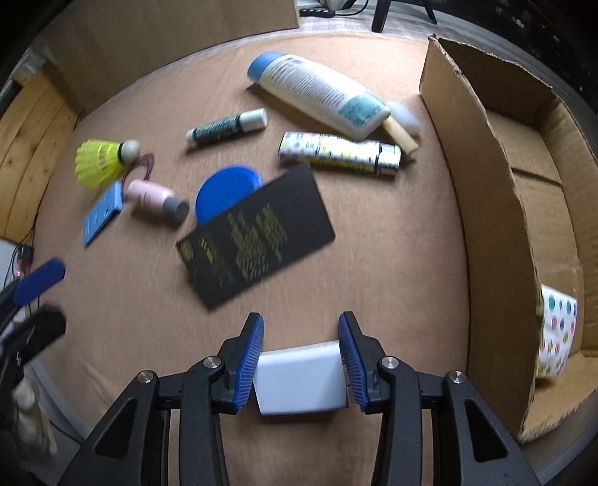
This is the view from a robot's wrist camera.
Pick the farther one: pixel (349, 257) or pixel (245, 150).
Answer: pixel (245, 150)
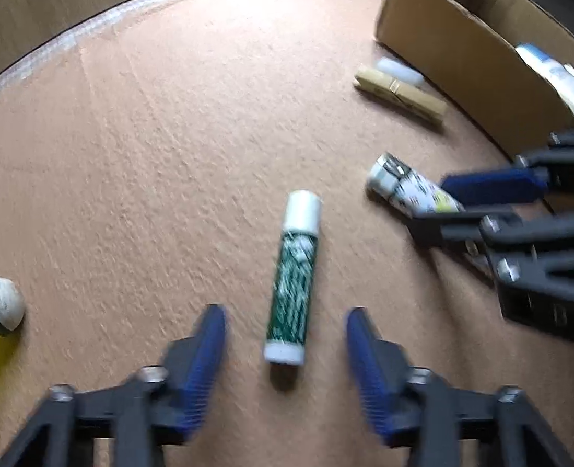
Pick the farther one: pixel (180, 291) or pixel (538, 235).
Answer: pixel (180, 291)
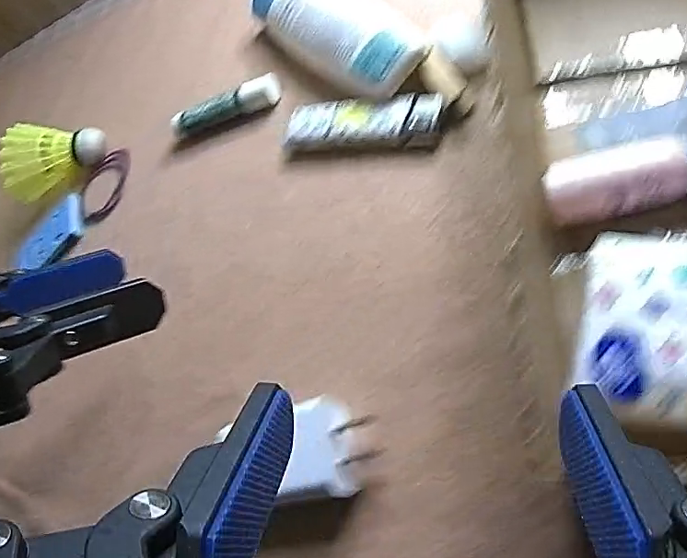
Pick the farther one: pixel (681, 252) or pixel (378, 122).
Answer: pixel (378, 122)
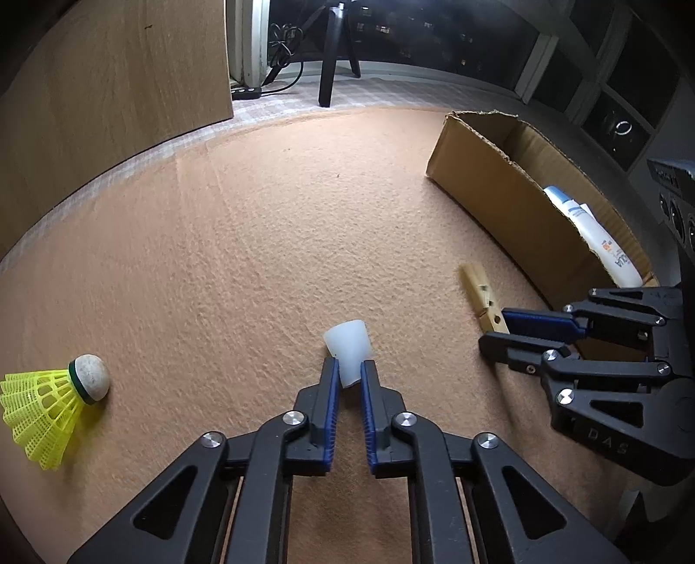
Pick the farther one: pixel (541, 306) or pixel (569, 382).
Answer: pixel (541, 306)
